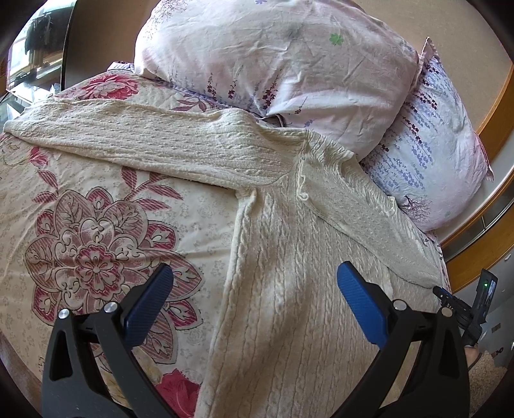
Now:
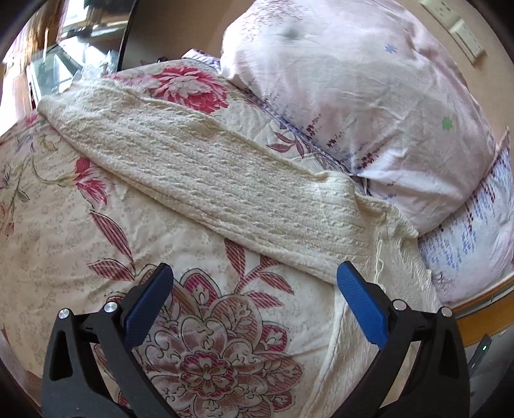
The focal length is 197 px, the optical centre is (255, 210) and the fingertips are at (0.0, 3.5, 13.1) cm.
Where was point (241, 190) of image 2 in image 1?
[138, 136]
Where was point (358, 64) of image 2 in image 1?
[232, 22]
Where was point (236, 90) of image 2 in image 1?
[147, 80]
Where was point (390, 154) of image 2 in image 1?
[287, 83]
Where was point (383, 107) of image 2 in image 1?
[263, 46]
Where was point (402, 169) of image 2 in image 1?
[305, 93]
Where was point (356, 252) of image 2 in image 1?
[262, 167]
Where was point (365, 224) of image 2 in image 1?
[276, 148]
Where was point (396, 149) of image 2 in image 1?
[291, 77]
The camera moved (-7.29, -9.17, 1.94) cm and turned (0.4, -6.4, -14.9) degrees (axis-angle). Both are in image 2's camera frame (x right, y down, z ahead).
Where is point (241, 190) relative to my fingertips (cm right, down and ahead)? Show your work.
Match in image 1: (138, 136)
Lens distortion: too large to triangulate
Depth ≈ 17.3 cm
Right of the camera = (x − centre x) × depth ÷ focal length = (241 − 255) × 17.3 ÷ 197 = -1.2 cm
Down from the camera = (y − centre y) × depth ÷ focal length = (190 − 210) × 17.3 ÷ 197 = -1.8 cm
Offset = (right, down, depth) − fingertips = (-1.2, -1.8, 17.3) − (0.0, 3.5, 13.1) = (-1.2, -5.3, 4.2) cm
Is that point where the fingertips would close? no
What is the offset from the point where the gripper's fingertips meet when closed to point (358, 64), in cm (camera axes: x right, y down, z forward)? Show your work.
Match in image 1: (232, 22)
Lens distortion: too large to triangulate
Depth ≈ 17.8 cm
Right of the camera ≈ 13.4 cm
Down from the camera ≈ -19.0 cm
Offset = (right, down, depth) − fingertips = (13.4, -19.0, 17.8) − (0.0, 3.5, 13.1) = (13.4, -22.5, 4.7) cm
Is that point where the fingertips would close? no
